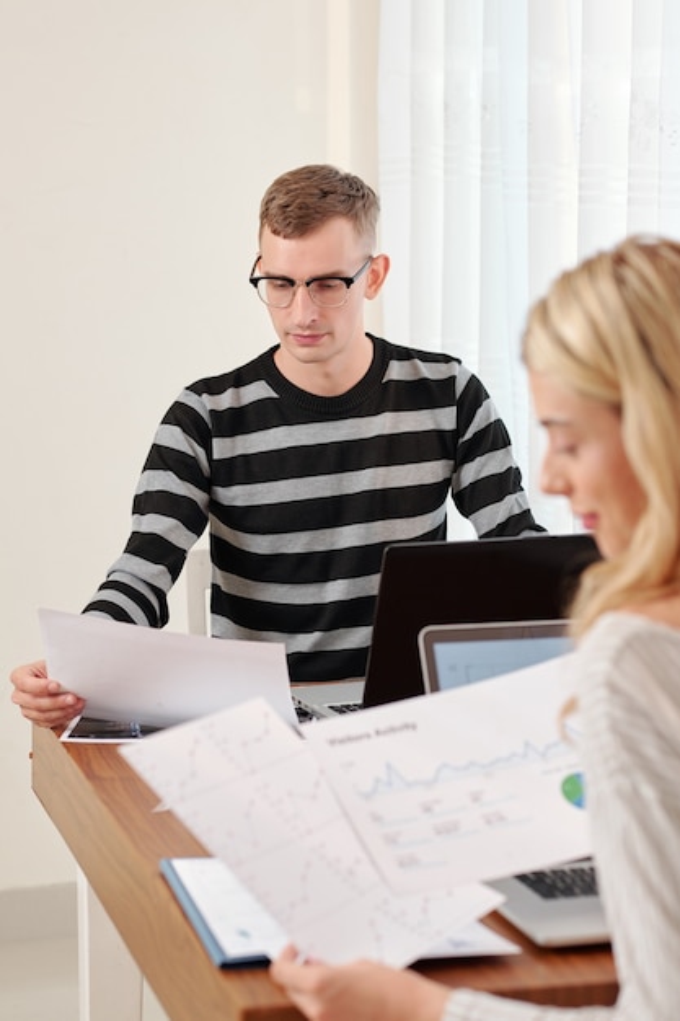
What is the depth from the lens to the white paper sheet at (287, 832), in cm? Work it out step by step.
Edge pixels: (166, 730), (429, 952)
Real span parallel to the image plane ~ 22.2 cm
Span in pixels = sqrt((429 - 166)**2 + (952 - 730)**2) = 344 px
Focal length ~ 2150 px
Depth = focal length * real span / span in pixels = 2150 * 22.2 / 344 = 138.8 cm
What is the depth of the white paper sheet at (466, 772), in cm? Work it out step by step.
Edge pixels: (306, 740), (573, 668)
Real span parallel to the image plane ~ 18.7 cm
Span in pixels = sqrt((573 - 306)**2 + (740 - 668)**2) = 277 px
Depth = focal length * real span / span in pixels = 2150 * 18.7 / 277 = 145.1 cm
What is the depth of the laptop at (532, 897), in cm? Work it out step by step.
Edge pixels: (497, 623), (541, 947)
Real span parallel to the image plane ~ 24.6 cm
Span in pixels = sqrt((541 - 497)**2 + (947 - 623)**2) = 327 px
Depth = focal length * real span / span in pixels = 2150 * 24.6 / 327 = 161.7 cm
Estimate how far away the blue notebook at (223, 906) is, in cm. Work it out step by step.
Edge pixels: (183, 858), (260, 965)
Real span parallel to the image plane ~ 9.1 cm
Span in pixels = sqrt((260 - 183)**2 + (965 - 858)**2) = 132 px
Depth = focal length * real span / span in pixels = 2150 * 9.1 / 132 = 148.2 cm
